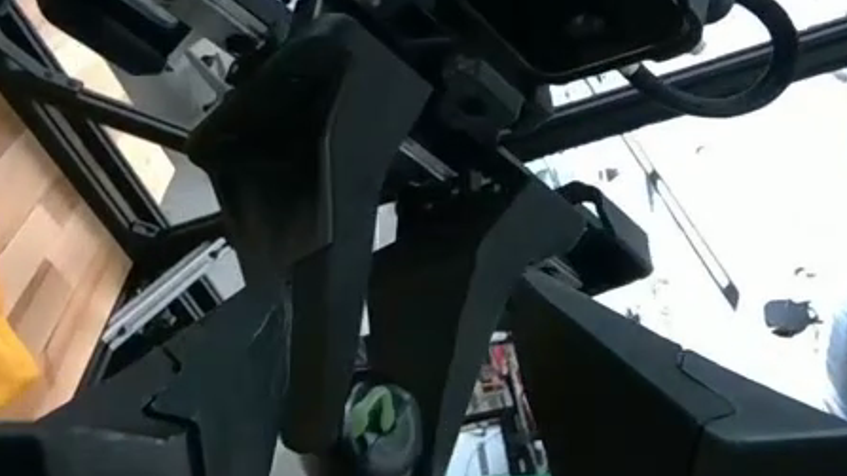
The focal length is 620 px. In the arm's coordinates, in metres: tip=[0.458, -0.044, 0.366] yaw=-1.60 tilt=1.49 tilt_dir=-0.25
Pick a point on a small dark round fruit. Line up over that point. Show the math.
Small dark round fruit: at (381, 420)
Spot straight below the gripper: (324, 326)
Error right in the image ~ 0.026 m
Error up in the image ~ -0.002 m
Image right, in the arm's axes = (cos(yaw), sin(yaw)) = (cos(-1.60), sin(-1.60)) = (-0.029, -1.000)
Image up, in the arm's axes = (-sin(yaw), cos(yaw)) = (1.000, -0.029)
Move = error right * image right + error up * image up = 0.026 * (-0.029, -1.000) + (-0.002) * (1.000, -0.029) = (-0.003, -0.026) m
Target = tip + move = (0.458, -0.044) + (-0.003, -0.026) = (0.455, -0.070) m
Length of the move = sqrt((-0.003)**2 + (-0.026)**2) = 0.026 m
Lined up before the move (within 0.02 m)? 0.026 >= 0.02, so no
